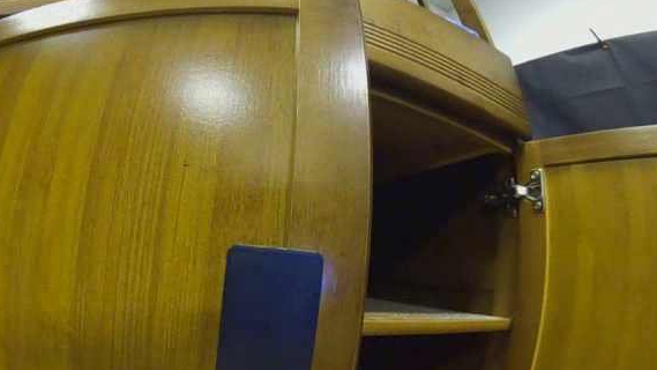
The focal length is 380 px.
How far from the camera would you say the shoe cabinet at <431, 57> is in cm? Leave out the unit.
33.8
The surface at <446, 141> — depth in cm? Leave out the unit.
38.2
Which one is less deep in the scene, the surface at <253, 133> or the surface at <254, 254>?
surface at <254, 254>
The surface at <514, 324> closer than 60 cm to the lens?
Yes
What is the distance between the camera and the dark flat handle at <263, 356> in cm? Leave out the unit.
9.8
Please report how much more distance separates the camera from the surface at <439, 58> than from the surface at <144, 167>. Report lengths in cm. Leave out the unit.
17.0
